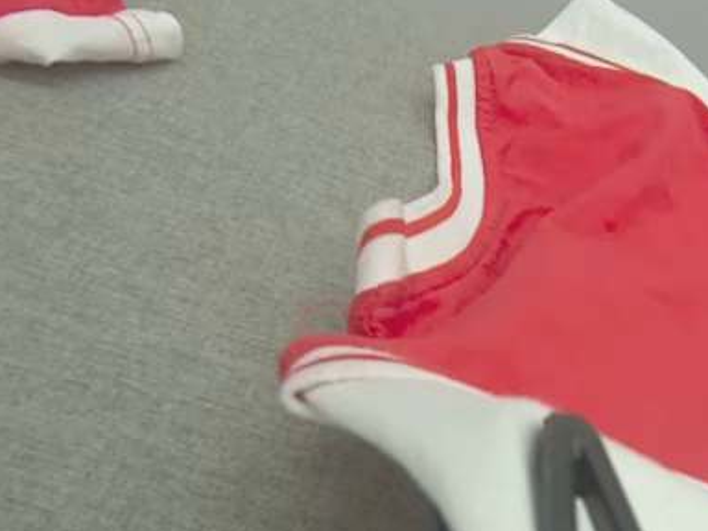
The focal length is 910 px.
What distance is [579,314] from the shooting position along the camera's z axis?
240 mm

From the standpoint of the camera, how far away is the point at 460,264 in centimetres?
24.9

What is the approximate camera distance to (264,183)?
0.270 metres

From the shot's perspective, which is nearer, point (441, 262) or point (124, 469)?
point (124, 469)

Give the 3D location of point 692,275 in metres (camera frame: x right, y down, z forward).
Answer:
(0.108, 0.002, 0.276)

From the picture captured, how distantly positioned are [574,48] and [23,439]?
0.879 feet

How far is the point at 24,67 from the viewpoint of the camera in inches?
11.38

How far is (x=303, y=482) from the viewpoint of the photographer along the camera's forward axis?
0.196 metres

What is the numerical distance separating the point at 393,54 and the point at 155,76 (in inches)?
3.84

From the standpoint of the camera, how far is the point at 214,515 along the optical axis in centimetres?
18.7

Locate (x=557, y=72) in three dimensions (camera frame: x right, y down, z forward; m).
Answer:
(0.080, -0.075, 0.352)

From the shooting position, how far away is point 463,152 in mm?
297

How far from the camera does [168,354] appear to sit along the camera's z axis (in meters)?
0.216

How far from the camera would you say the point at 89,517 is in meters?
0.183

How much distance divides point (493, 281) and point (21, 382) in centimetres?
11.8

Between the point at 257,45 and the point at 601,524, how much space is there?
277 millimetres

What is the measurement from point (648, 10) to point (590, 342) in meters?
0.533

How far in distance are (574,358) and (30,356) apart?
12.5 centimetres

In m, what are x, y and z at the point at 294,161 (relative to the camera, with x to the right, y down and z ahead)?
(-0.015, -0.030, 0.283)
